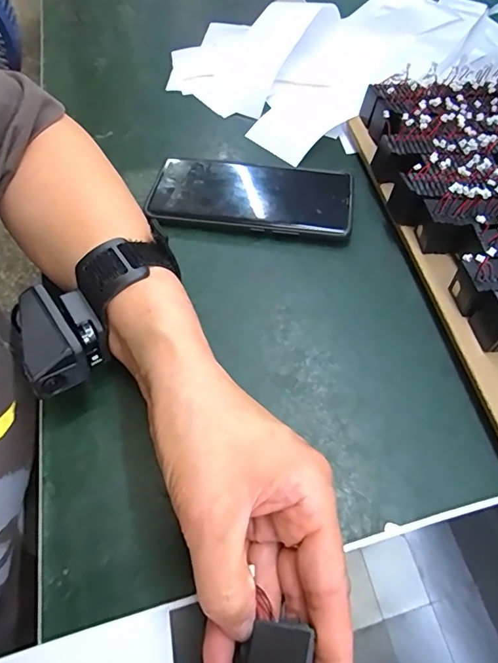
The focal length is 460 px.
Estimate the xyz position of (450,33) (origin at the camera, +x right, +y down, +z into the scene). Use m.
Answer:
(0.257, -0.381, 0.510)

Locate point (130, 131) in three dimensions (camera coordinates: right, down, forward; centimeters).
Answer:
(-11.2, -19.2, 42.1)

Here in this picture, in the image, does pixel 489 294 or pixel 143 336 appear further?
pixel 489 294

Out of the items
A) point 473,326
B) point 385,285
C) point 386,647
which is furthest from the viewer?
point 385,285

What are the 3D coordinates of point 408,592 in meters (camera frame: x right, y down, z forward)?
(0.077, 0.121, 0.231)

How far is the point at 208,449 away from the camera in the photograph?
20.3 cm

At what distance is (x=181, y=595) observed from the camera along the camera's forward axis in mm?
240

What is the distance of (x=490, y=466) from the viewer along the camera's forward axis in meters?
0.265

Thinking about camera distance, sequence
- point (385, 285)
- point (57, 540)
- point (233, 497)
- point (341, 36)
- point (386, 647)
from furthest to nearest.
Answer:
point (341, 36), point (385, 285), point (57, 540), point (386, 647), point (233, 497)

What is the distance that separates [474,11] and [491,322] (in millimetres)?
519

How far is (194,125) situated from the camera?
423mm

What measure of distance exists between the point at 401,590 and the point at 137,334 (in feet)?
0.585

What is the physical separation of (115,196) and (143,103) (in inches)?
8.17

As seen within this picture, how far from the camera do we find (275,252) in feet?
1.139

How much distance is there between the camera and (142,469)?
27.3cm

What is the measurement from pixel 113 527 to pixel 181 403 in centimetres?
9.1

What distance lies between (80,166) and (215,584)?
253 mm

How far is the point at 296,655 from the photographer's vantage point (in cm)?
20.2

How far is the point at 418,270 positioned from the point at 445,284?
0.024 metres

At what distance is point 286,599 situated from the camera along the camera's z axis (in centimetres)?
21.9

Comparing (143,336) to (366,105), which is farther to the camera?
(366,105)

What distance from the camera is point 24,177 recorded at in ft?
0.965

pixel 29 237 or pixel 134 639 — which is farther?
pixel 29 237
